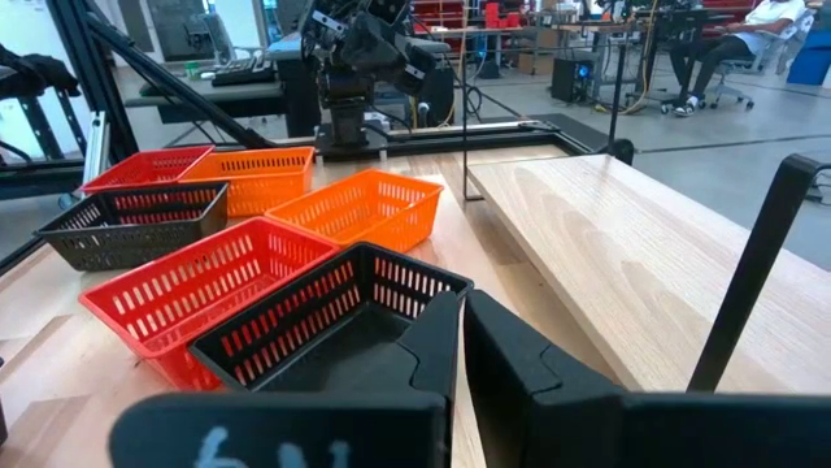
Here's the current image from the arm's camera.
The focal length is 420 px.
how far left-right is the black basket @ <125, 226> relative to the hand
Use metres. Reply in plain English.

The arm's lateral step to align the jaws with the black basket @ <125, 226> is 0.31 metres to the left.

With respect to the gripper, is the red basket @ <174, 298> located on the left or on the right? Reply in plain English.

The lateral correction needed for the red basket @ <174, 298> is to the left.

Would the red basket @ <174, 298> remain out ahead of the end effector after it moves 0.14 metres forward? (Y/N)

Y

How far is it, along the gripper's heading, from the fingertips to the black basket @ <125, 226>? Use metres. Reply in plain English.

The along-axis distance from the fingertips to the black basket @ <125, 226> works out to 0.30 metres.

